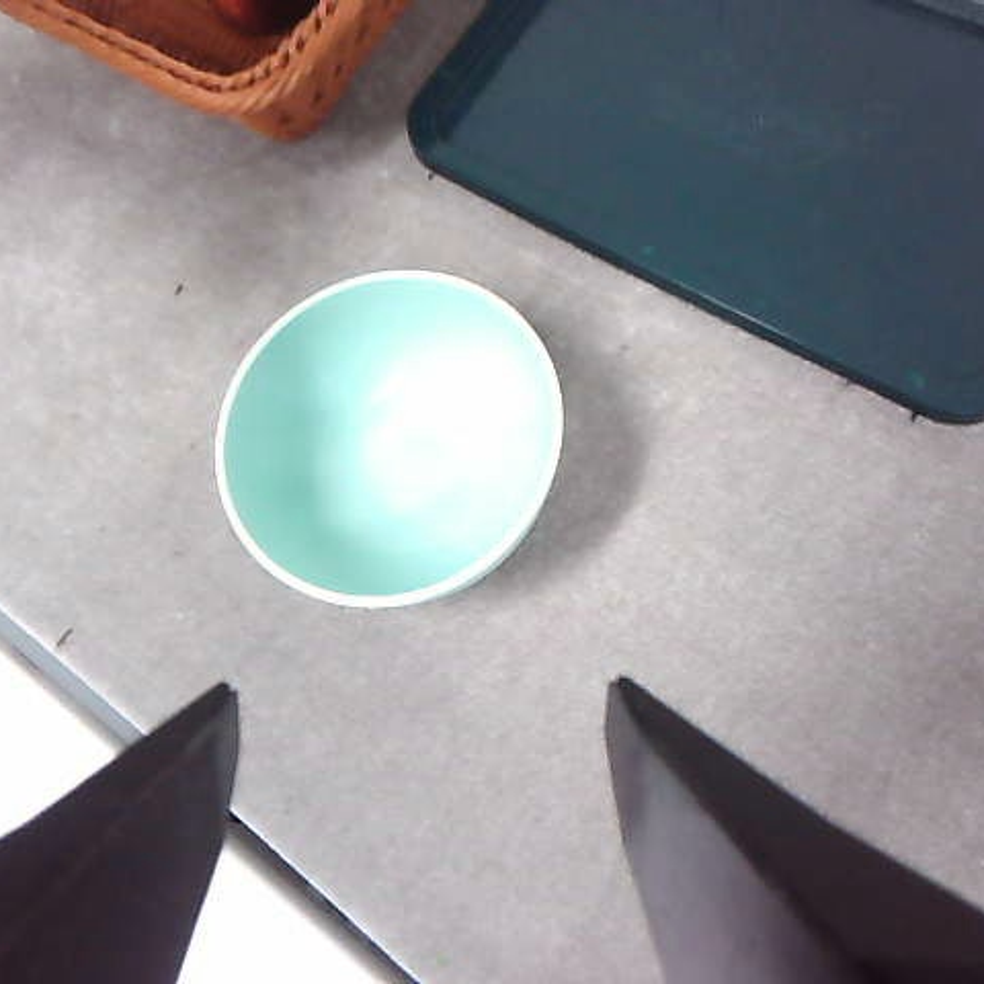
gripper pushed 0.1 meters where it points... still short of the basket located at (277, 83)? Yes
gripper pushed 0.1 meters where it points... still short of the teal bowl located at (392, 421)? Yes
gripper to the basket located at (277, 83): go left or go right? Left
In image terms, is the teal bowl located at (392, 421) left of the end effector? Yes
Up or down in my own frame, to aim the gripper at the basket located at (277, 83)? Up
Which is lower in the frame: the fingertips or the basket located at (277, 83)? The fingertips
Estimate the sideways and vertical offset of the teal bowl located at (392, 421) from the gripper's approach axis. 0.012 meters to the left / 0.037 meters down
